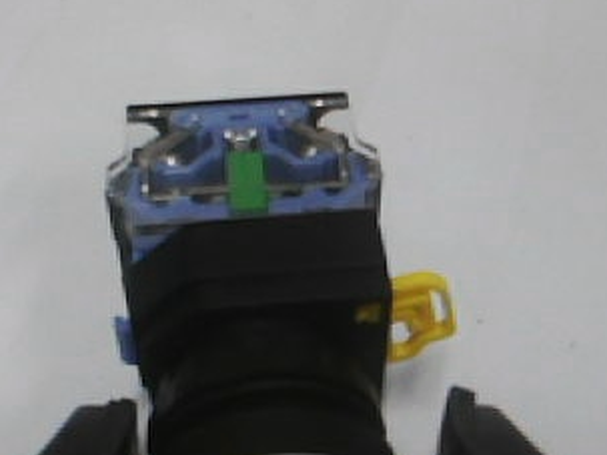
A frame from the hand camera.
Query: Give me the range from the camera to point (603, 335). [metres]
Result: About 0.150 m from the camera.
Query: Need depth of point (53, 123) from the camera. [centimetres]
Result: The camera is 17.8 cm from point (53, 123).
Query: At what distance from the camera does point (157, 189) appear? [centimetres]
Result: About 12.2 cm.
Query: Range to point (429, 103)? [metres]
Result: The camera is 0.182 m from point (429, 103).
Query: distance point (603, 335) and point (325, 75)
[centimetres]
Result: It's about 7.1 cm.
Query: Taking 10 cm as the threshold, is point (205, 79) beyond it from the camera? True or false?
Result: True.
